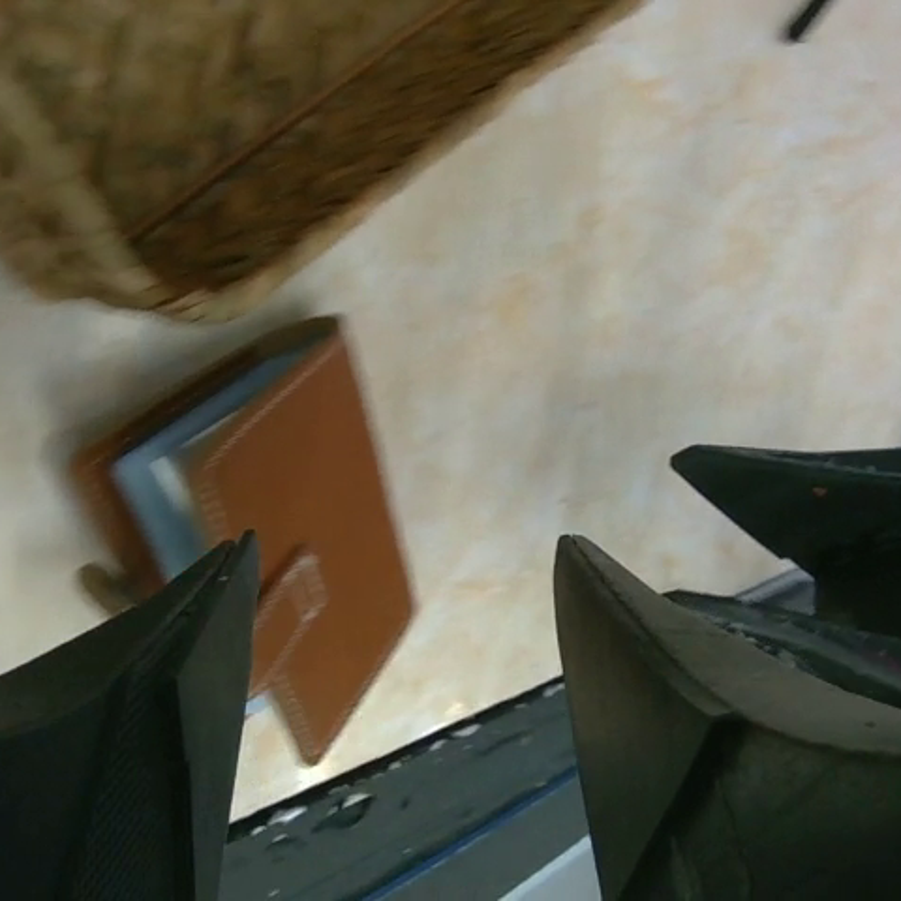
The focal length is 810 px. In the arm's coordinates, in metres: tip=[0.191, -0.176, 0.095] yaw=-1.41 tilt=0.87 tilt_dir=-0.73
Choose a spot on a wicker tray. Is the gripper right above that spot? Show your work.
Wicker tray: at (162, 141)
Spot straight below the gripper: (249, 472)
Gap right in the image ≈ 0.001 m
Gap up in the image ≈ 0.071 m
Image right, in the arm's axes = (cos(yaw), sin(yaw)) = (cos(-1.41), sin(-1.41)) = (0.160, -0.987)
Image up, in the arm's axes = (-sin(yaw), cos(yaw)) = (0.987, 0.160)
Move = gap right · image right + gap up · image up = 0.001 · (0.160, -0.987) + 0.071 · (0.987, 0.160) = (0.070, 0.010) m
Goal = tip + move = (0.191, -0.176) + (0.070, 0.010) = (0.261, -0.166) m
Length of the move = √(0.070² + 0.010²) = 0.071 m
Lined up (within 0.02 m)? 0.071 ≥ 0.02, so no
